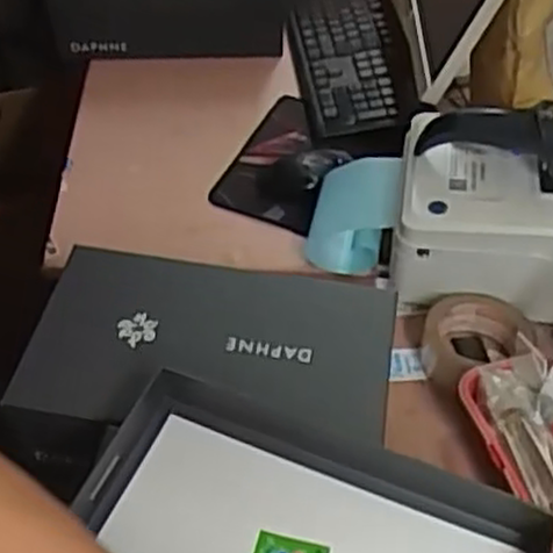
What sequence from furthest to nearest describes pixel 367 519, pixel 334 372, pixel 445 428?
pixel 445 428 > pixel 334 372 > pixel 367 519

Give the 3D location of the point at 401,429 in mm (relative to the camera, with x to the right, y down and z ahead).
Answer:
(111, 135, 776)

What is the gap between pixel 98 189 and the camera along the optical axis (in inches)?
38.39

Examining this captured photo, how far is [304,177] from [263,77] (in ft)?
0.66

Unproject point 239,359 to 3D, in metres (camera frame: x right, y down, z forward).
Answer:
(-0.030, 0.068, 0.719)

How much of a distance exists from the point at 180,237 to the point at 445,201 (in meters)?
0.29

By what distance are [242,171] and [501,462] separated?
454 mm

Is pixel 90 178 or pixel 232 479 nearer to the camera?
pixel 232 479

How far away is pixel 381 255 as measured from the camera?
891 millimetres

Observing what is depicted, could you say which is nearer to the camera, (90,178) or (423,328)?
(423,328)

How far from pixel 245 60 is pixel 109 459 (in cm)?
64.4

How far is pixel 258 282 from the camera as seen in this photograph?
2.571 feet

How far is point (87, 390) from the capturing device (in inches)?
26.89

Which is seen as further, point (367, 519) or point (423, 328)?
point (423, 328)

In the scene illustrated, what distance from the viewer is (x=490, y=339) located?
0.85 m

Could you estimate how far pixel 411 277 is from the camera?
83.8cm

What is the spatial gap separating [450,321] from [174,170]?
0.37 m

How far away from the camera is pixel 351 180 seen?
0.92 m

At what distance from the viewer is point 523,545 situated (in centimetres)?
60.0

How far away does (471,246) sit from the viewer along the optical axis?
78.7 cm

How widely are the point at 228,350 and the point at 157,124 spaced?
43.2 cm

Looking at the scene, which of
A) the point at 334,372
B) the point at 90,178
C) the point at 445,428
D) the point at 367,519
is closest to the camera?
the point at 367,519

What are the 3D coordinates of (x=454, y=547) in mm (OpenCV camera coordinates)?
(124, 189, 613)
